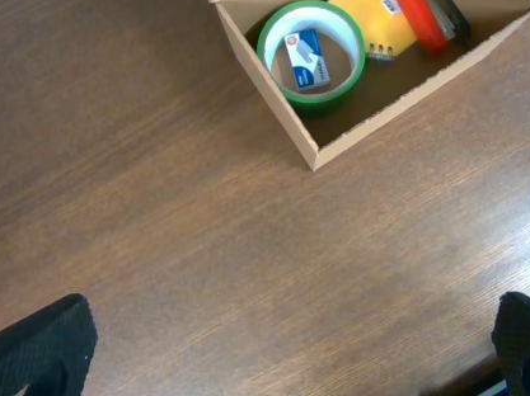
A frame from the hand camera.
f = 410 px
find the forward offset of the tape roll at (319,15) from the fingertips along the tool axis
roughly 0.307 meters
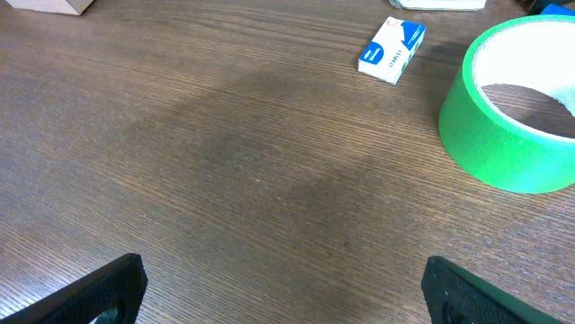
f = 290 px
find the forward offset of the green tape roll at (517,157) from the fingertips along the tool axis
roughly 0.065 meters
